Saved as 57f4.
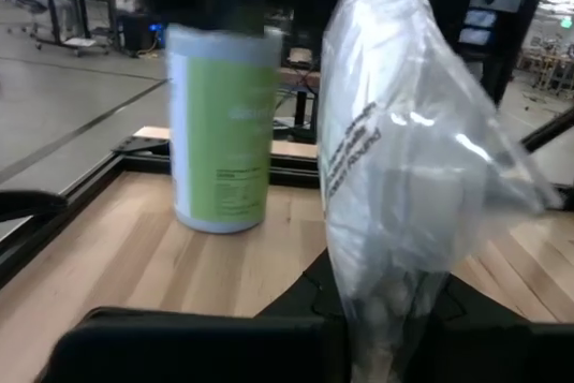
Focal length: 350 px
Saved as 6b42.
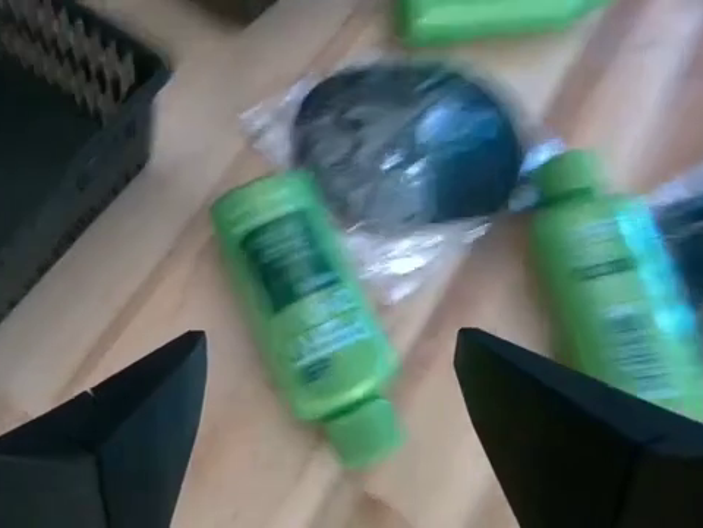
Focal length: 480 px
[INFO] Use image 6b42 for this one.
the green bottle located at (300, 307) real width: 4 centimetres
